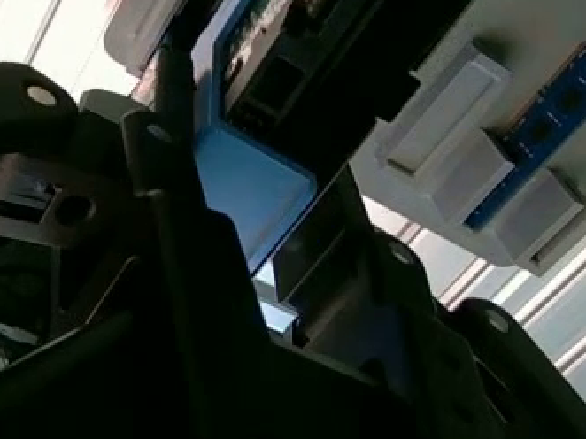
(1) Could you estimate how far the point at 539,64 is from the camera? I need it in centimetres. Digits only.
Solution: 27.7
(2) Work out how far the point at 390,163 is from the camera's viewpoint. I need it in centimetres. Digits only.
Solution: 28.5
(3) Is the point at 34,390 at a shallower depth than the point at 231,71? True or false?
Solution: True.
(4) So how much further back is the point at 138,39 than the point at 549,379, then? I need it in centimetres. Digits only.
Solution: 13.2
